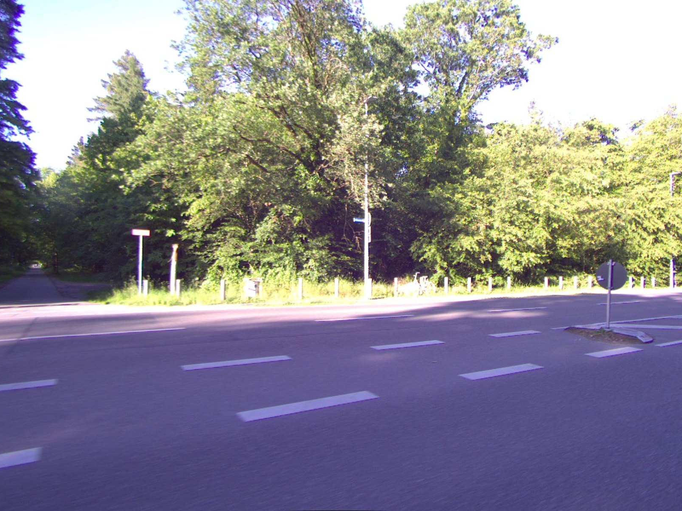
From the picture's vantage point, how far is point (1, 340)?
22.3 ft

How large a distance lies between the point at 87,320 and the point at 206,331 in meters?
3.03

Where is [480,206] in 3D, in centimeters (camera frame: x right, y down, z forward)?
(805, -270, 2422)

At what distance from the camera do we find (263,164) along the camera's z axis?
19.8 metres

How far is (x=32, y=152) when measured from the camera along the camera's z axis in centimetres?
1762

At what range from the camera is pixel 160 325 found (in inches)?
326

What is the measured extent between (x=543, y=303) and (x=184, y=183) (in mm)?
15016

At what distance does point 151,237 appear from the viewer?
21.0 meters

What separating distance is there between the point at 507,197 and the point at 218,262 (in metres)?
16.9

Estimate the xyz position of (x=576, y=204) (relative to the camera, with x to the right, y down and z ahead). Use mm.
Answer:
(13805, -2894, 24677)

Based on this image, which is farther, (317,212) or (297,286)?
(317,212)

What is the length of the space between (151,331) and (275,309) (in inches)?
151

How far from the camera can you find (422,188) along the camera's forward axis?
3016 cm

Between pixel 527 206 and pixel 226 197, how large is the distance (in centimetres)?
1804

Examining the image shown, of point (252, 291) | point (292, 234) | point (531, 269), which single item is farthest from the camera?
point (531, 269)

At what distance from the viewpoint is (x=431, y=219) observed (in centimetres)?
2525

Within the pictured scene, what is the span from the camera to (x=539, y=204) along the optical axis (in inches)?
928

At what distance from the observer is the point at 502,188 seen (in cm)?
2526

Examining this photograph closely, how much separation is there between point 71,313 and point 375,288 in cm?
1309

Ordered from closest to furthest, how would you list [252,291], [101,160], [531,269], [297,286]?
[252,291], [297,286], [531,269], [101,160]

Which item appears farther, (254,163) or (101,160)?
(101,160)

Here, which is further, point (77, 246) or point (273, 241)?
point (77, 246)

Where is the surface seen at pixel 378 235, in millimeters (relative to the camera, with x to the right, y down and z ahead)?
(2160, -1092, 24099)
